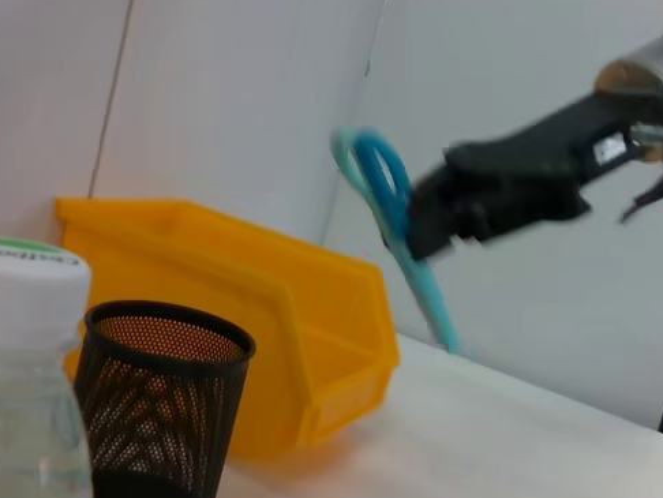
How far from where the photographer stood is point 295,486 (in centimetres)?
50.9

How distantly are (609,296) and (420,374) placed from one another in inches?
8.43

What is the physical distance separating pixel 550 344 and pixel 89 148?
0.521 meters

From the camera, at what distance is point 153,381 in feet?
1.216

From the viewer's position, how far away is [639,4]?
80.2 centimetres

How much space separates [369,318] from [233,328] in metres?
0.185

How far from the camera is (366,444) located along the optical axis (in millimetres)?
596

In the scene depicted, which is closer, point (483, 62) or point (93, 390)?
point (93, 390)

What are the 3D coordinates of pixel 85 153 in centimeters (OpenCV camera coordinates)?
(-16.3, -6.4, 55.8)

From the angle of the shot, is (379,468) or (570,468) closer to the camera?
(379,468)

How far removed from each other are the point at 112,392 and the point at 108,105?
0.829ft

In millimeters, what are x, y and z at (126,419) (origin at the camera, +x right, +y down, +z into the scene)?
(-92, 77, 378)

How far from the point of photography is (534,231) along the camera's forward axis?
86.0 centimetres

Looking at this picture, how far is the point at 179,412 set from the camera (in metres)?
0.380

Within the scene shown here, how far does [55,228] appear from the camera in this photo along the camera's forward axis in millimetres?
555

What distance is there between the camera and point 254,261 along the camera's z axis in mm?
635

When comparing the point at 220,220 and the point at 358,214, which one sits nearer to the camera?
the point at 220,220

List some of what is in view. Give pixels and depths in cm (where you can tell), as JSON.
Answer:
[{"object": "scissors", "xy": [396, 228]}, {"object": "pen holder", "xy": [158, 434], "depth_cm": 38.1}]
